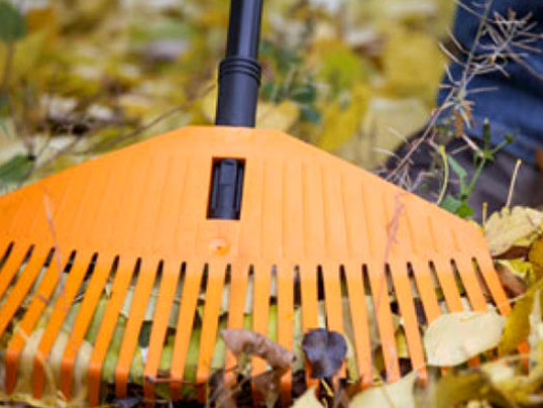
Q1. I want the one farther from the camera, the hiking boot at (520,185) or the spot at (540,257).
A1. The hiking boot at (520,185)

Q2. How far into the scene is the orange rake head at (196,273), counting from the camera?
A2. 123 cm

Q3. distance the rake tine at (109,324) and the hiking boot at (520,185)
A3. 51 cm

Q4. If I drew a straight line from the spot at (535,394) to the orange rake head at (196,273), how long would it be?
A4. 29 cm

